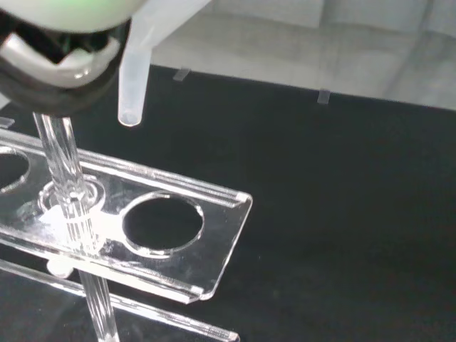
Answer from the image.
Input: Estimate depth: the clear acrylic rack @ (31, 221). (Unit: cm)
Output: Roughly 22.5 cm.
